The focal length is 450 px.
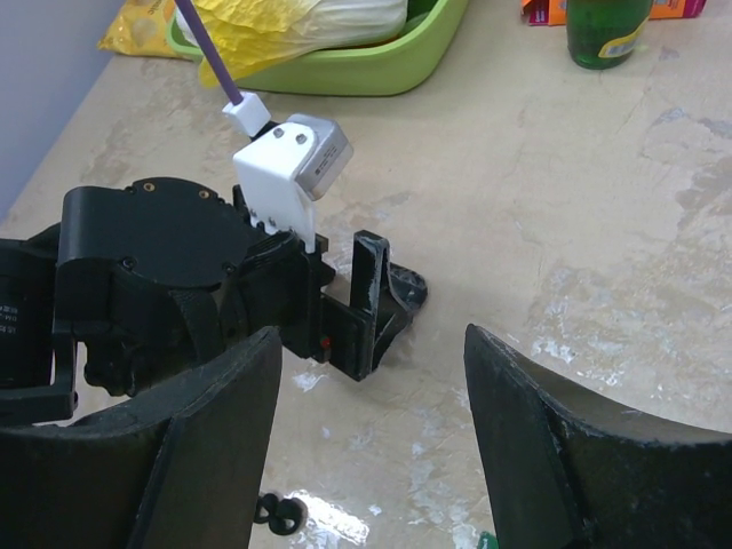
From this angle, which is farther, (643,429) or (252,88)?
(252,88)

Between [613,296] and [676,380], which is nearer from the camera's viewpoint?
[676,380]

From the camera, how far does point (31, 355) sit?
0.19 metres

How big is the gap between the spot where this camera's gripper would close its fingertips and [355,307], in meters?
0.14

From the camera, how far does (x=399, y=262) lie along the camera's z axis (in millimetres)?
404

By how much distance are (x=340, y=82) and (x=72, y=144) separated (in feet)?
1.44

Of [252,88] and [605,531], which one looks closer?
[605,531]

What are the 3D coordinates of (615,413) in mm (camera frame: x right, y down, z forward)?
(41, 22, 76)

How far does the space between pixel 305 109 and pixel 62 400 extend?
1.370ft

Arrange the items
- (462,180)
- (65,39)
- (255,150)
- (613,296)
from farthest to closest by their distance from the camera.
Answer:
(65,39), (462,180), (613,296), (255,150)

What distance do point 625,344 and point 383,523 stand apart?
21.8 centimetres

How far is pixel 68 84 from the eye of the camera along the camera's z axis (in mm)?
680

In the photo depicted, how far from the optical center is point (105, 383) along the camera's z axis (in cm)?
22.8

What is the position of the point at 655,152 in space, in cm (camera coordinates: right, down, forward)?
(23.4, -10.7, 37.0)

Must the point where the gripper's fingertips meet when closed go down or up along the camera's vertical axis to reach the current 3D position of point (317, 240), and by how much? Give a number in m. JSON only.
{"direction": "up", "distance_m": 0.042}

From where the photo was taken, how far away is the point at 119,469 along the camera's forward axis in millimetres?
56

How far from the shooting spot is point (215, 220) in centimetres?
19.1

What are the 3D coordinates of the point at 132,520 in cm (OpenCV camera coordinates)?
(-3.5, 3.4, 6.3)

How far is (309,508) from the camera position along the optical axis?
346mm

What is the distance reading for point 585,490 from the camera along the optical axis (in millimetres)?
63

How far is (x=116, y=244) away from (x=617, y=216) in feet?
1.16

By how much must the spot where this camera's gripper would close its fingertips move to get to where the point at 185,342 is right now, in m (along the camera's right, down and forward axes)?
(-0.086, 0.010, 0.058)

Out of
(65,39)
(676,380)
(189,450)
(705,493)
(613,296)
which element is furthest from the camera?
(65,39)

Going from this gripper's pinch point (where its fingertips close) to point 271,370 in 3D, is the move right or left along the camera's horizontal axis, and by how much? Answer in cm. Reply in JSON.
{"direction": "left", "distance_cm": 2.9}

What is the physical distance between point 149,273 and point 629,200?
0.35m

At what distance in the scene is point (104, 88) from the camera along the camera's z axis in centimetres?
67.8

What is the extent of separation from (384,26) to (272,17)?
9.9 centimetres
